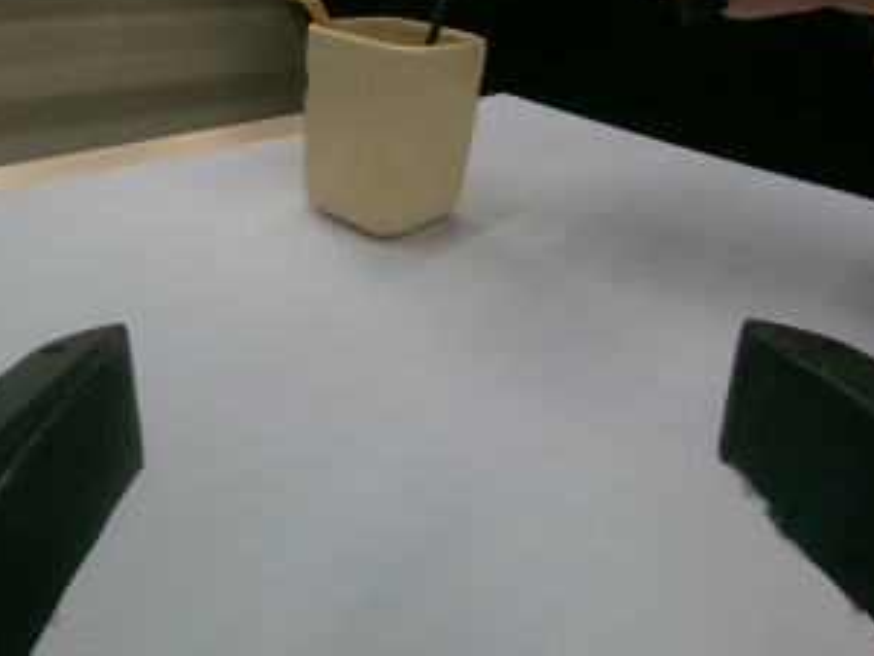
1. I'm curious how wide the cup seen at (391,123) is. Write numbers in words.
Four inches
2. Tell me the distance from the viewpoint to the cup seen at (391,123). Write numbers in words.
Thirteen inches
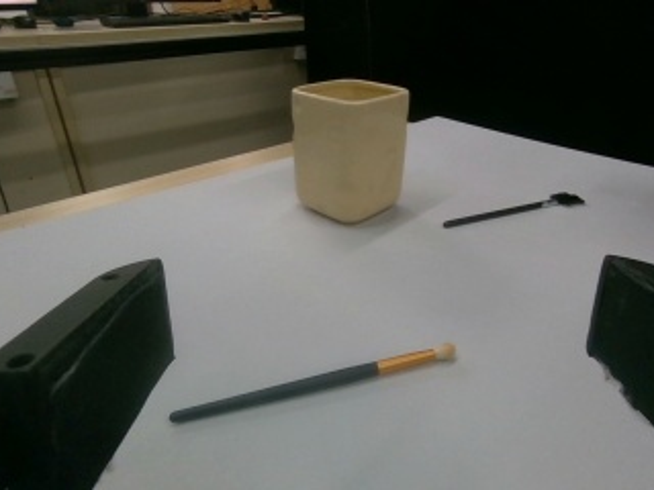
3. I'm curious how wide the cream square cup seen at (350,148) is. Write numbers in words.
Four inches
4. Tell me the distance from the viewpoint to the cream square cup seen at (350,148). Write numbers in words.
Fourteen inches
